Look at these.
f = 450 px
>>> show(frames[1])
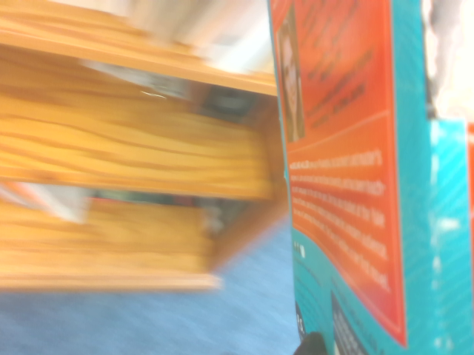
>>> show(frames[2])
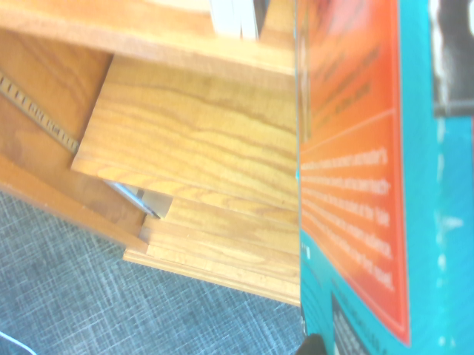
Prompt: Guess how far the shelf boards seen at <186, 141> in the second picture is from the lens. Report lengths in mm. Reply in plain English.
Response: Maybe 505 millimeters.

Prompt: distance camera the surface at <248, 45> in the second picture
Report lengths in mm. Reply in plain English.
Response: Looks like 187 millimeters.

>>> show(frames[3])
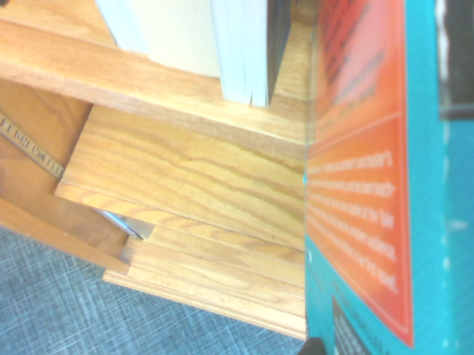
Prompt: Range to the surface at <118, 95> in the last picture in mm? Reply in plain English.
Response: About 180 millimeters.

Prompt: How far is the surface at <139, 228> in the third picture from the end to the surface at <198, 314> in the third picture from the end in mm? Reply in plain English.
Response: They're about 268 millimeters apart.

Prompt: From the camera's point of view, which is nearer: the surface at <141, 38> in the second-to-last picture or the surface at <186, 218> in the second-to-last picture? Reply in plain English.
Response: The surface at <141, 38> in the second-to-last picture is in front.

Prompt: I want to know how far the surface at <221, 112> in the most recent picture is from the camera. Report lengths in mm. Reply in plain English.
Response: I'd estimate 177 millimeters.

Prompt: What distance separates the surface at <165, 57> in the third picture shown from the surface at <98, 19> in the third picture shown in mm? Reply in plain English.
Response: I'd say 36 millimeters.

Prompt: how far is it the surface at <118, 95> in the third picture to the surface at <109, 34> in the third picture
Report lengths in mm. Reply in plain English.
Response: The distance is about 26 millimeters.

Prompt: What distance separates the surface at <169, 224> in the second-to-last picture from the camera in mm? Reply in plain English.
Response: Its depth is about 818 millimeters.

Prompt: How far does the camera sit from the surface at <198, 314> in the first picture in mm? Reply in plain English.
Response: 1156 millimeters.

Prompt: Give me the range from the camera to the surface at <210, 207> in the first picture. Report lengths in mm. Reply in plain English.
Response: Maybe 1232 millimeters.

